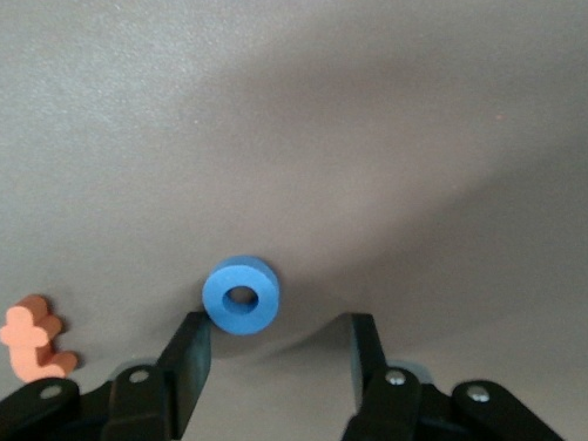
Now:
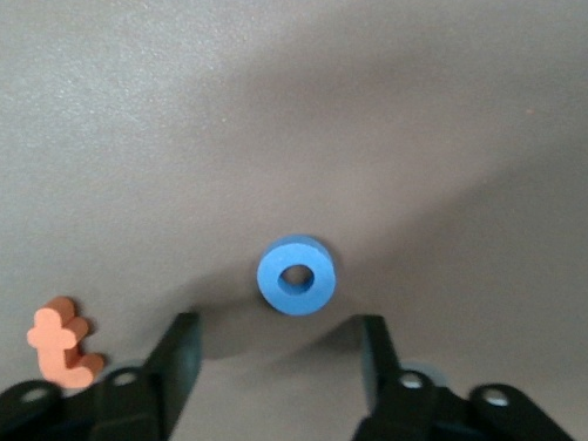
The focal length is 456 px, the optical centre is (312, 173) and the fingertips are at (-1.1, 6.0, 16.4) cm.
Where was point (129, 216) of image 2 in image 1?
[102, 216]
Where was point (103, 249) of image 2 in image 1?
[76, 248]
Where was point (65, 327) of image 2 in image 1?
[37, 325]
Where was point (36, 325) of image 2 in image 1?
[8, 323]
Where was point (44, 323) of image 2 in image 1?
[15, 321]
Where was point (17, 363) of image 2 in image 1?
out of view
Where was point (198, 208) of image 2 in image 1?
[171, 208]
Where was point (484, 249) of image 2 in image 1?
[470, 250]
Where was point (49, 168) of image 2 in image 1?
[22, 167]
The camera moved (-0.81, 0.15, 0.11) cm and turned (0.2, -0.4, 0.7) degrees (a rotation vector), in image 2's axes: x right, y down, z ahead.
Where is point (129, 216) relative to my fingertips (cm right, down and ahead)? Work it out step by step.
Same point in image 1: (102, 216)
Lens distortion: small
With the camera's turn undone = (102, 216) rotated by (-0.2, 0.4, -0.7) degrees = (106, 220)
Parallax in x = 106 - 129 = -23 px
Pixels from centre = 106 - 312 = -206 px
Depth = (focal length * move right - pixels from centre * move ahead) / parallax = (456 * (-0.81) - (-206) * 0.11) / (-23) = (-369.36 - (-22.66)) / (-23) = -346.7 / (-23) = 15.1 cm
Right of the camera = (x - centre x) * depth / focal length = (129 - 312) * 15.1 / 456 = -6.1 cm
Down from the camera = (y - centre y) * depth / focal length = (216 - 173) * 15.1 / 456 = 1.4 cm
Offset = (right, down, depth) - fingertips = (-6.1, 1.4, 15.1) - (-1.1, 6.0, 16.4) = (-5.0, -4.6, -1.3) cm
Would closing now pinch that exact spot? no
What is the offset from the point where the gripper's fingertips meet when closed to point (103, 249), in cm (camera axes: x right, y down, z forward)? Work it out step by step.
Same point in image 1: (76, 248)
Lens distortion: small
With the camera's turn undone = (76, 248) rotated by (-0.2, 0.4, -0.7) degrees = (81, 252)
Parallax in x = 81 - 103 = -22 px
Pixels from centre = 81 - 312 = -231 px
Depth = (focal length * move right - pixels from centre * move ahead) / parallax = (456 * (-0.81) - (-231) * 0.11) / (-22) = (-369.36 - (-25.41)) / (-22) = -343.95 / (-22) = 15.6 cm
Right of the camera = (x - centre x) * depth / focal length = (103 - 312) * 15.6 / 456 = -7.2 cm
Down from the camera = (y - centre y) * depth / focal length = (249 - 173) * 15.6 / 456 = 2.6 cm
Offset = (right, down, depth) - fingertips = (-7.2, 2.6, 15.6) - (-1.1, 6.0, 16.4) = (-6.1, -3.4, -0.8) cm
Would closing now pinch that exact spot? no
